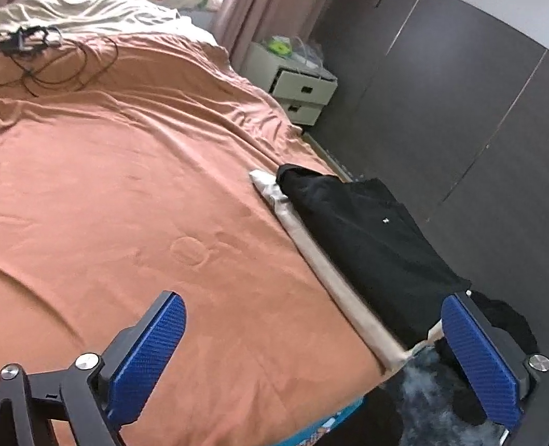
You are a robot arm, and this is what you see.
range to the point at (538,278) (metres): 0.994
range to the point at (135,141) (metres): 0.612
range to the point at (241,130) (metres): 0.769
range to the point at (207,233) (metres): 0.509
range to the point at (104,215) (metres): 0.437
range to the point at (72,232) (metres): 0.385
